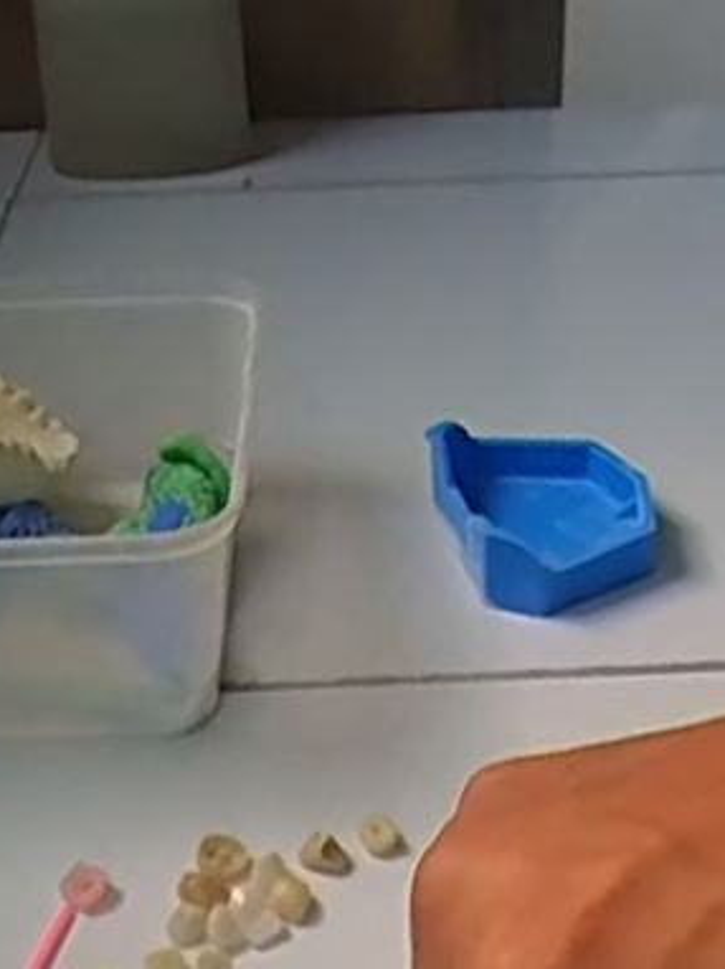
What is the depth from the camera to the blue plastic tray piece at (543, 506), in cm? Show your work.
Edges: (436, 506), (657, 506)
Actual span across the line of sight ~ 7.2 cm
Span in the image = 657 - 436 = 221 px
Focal length ~ 1520 px
Distance from the camera = focal length * actual span / span in the image = 1520 * 7.2 / 221 = 49.5 cm
